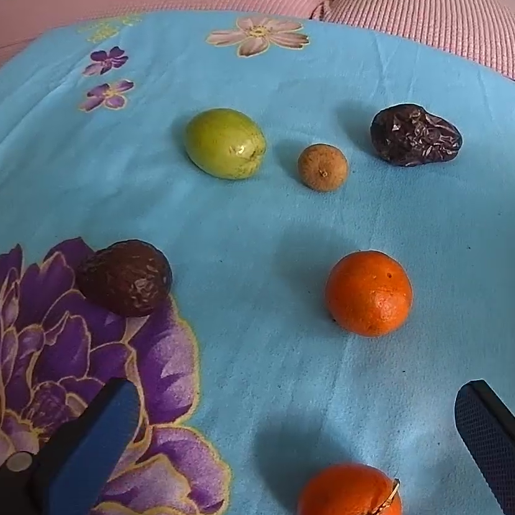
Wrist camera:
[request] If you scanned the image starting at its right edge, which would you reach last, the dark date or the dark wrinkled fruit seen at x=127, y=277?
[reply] The dark wrinkled fruit.
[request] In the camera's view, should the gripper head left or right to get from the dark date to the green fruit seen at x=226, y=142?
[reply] Left.
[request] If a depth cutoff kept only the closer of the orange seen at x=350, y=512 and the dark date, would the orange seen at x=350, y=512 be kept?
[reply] Yes.
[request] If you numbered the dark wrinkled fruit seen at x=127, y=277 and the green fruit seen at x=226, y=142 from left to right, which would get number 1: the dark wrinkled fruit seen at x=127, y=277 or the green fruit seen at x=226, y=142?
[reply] The dark wrinkled fruit.
